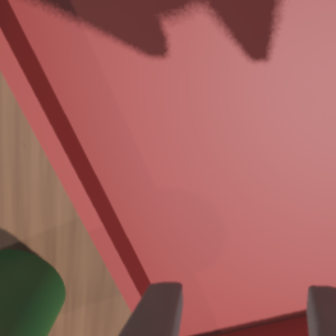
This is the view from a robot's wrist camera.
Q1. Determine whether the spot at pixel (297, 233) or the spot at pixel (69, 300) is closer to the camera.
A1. The spot at pixel (297, 233).

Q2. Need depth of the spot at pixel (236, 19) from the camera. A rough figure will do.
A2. Roughly 19 centimetres.

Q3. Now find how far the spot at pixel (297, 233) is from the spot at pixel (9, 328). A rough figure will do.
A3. Roughly 12 centimetres.

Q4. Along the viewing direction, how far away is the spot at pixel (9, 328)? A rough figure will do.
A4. Roughly 22 centimetres.

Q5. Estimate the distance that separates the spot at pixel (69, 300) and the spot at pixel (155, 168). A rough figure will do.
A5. Roughly 8 centimetres.

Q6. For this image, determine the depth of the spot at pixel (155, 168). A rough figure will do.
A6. Roughly 22 centimetres.

